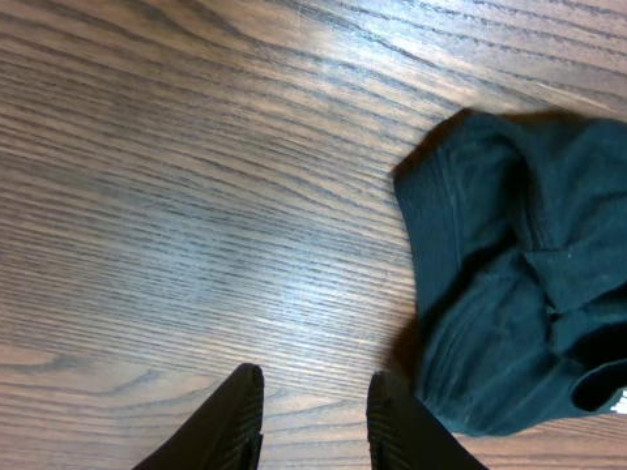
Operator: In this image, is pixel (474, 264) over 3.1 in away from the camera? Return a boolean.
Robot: True
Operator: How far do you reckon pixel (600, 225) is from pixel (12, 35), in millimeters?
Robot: Around 196 mm, point to point.
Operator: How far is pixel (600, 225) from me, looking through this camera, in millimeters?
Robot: 142 mm.
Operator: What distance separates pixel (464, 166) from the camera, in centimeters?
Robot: 14.7 cm from the camera.
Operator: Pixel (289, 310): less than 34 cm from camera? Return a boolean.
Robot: True
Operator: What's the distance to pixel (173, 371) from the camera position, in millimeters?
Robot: 196 mm or so.
